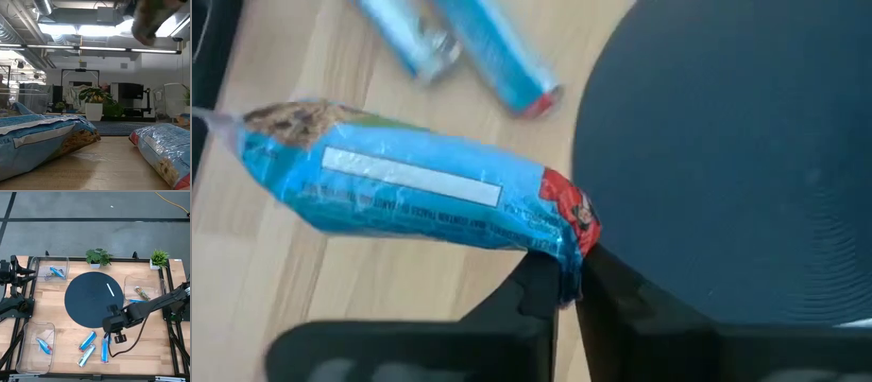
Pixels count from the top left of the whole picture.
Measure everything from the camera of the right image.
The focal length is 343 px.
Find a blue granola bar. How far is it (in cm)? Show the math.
Position in the image: (417, 191)
Edge pixels: (375, 236), (410, 125)
Size in pixels = √((410 − 375)² + (236 − 125)²) = 116 px
Real size ≈ 3.1 cm
Depth = focal length × real size / size in pixels = 343 × 3.1 / 116 = 9.2 cm
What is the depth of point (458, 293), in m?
0.25
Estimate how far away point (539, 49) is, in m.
0.25
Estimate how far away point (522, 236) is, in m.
0.09
